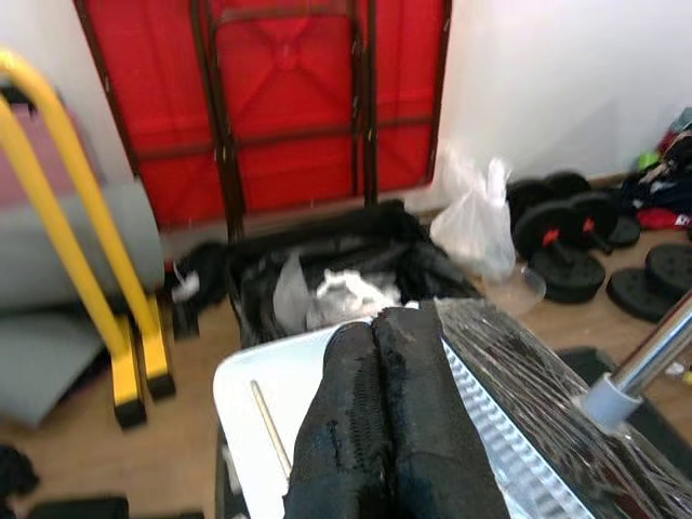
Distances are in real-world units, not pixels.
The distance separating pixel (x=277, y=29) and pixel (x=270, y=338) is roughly 27.8 in.
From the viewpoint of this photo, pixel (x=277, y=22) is 39.6 in away.
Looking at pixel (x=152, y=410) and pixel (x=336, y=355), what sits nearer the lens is pixel (x=336, y=355).
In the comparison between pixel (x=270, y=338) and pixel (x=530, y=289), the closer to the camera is pixel (x=270, y=338).
